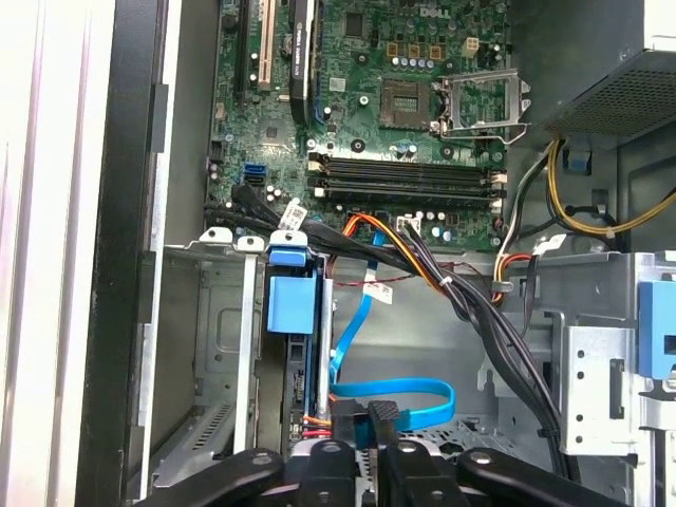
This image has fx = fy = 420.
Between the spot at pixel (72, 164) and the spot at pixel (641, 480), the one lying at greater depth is the spot at pixel (72, 164).
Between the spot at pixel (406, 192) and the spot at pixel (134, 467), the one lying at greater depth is the spot at pixel (406, 192).
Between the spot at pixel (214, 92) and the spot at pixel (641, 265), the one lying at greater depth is the spot at pixel (214, 92).
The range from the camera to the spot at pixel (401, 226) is 31.7cm.
